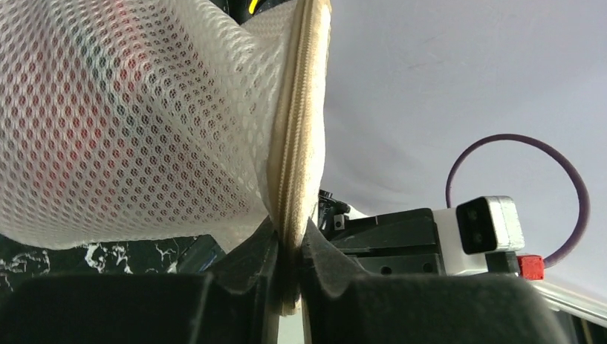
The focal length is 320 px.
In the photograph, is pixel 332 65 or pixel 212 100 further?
pixel 332 65

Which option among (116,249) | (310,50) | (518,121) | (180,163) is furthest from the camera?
(518,121)

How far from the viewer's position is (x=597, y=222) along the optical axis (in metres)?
0.63

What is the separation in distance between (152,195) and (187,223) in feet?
0.07

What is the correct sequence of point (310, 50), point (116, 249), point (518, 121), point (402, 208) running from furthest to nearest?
point (402, 208)
point (518, 121)
point (116, 249)
point (310, 50)

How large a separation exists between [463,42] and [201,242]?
0.55 meters

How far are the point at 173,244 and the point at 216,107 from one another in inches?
11.81

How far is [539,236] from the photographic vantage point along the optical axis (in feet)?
2.33

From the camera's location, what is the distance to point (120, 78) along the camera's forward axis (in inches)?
4.87

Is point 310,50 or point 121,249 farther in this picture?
point 121,249

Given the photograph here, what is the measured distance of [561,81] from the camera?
553 mm

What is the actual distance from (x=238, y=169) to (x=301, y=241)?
0.132 feet

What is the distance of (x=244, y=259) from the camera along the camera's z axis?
8.5 cm

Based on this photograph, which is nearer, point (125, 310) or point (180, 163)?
point (125, 310)

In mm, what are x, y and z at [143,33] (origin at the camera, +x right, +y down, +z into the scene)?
(-66, -58, 131)

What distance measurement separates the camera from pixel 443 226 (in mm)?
276

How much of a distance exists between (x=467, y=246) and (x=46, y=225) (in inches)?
11.13

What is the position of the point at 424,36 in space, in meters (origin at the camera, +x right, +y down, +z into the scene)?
(0.221, -0.247, 0.592)

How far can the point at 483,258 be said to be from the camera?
0.26 m

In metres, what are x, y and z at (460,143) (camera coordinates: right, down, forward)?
(0.328, -0.061, 0.678)

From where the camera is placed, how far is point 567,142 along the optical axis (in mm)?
597

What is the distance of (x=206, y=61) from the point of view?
0.415 feet

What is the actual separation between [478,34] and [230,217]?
592 millimetres
